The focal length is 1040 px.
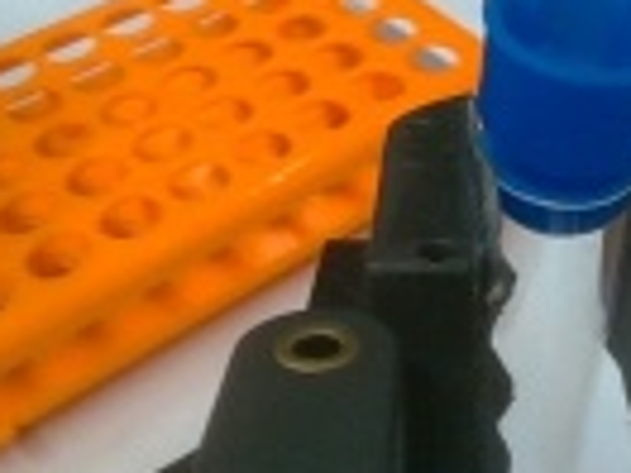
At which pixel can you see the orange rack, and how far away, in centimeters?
(35, 217), 32.0 centimeters

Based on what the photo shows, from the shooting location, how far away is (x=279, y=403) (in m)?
0.063

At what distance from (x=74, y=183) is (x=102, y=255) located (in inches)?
1.45

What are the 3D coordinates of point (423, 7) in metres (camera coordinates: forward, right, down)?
(0.363, 0.039, -0.082)

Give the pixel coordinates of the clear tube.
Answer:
(552, 303)

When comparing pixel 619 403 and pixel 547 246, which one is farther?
pixel 619 403

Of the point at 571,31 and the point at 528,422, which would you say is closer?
the point at 571,31

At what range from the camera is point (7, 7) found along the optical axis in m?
0.480

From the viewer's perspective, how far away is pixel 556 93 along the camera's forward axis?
0.223 ft

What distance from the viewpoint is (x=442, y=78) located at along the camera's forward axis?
13.31 inches

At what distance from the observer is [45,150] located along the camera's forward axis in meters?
0.338

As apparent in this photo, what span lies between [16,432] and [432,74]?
167mm

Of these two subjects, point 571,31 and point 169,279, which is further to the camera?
point 169,279

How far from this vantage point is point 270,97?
1.122 feet

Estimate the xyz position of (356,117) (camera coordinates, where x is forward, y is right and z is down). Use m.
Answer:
(0.328, 0.014, -0.038)

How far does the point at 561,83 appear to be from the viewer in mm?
67

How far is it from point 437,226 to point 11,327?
9.08 inches

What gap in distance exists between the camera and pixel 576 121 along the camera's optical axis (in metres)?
0.069

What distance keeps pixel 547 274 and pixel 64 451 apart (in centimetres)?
25.3
